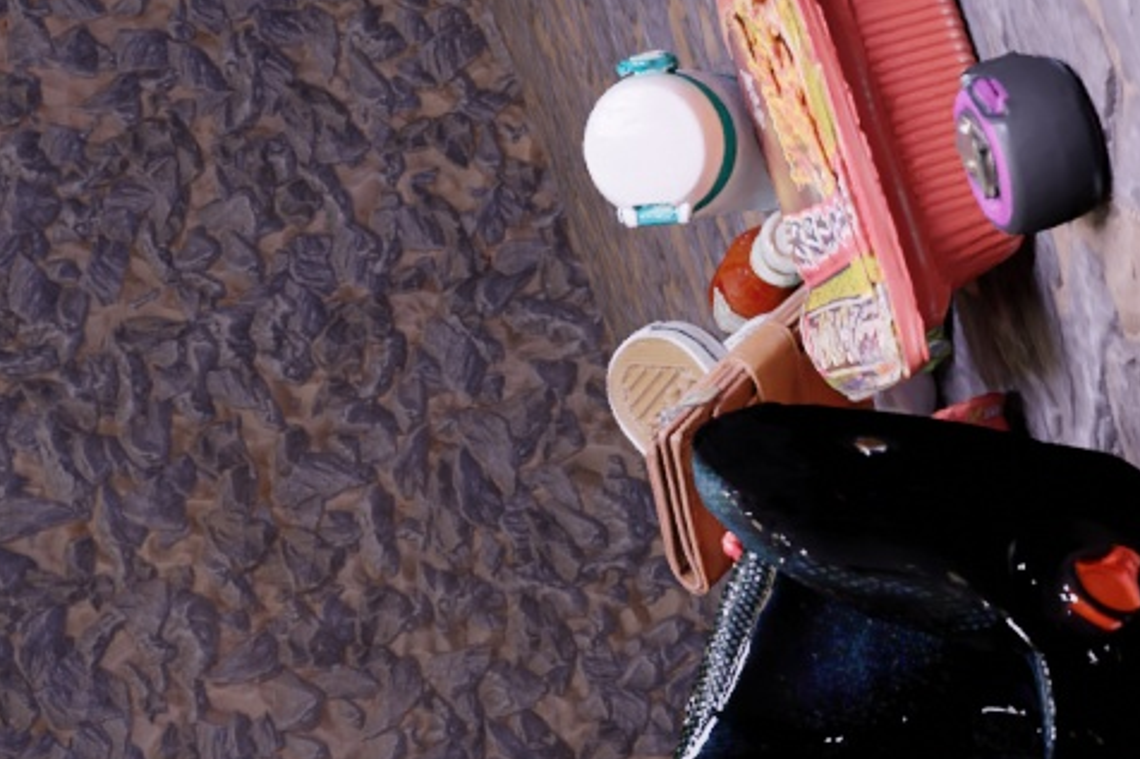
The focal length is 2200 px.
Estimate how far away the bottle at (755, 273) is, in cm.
125.3
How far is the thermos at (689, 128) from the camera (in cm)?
100.2
